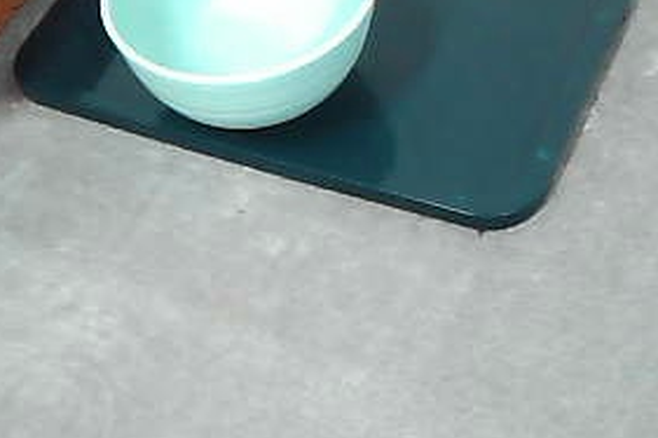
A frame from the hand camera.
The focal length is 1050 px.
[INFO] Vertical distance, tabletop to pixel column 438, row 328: 0 mm.
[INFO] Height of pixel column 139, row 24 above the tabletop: 42 mm.
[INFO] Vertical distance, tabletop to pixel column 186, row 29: 22 mm.
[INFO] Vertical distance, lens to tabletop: 358 mm.
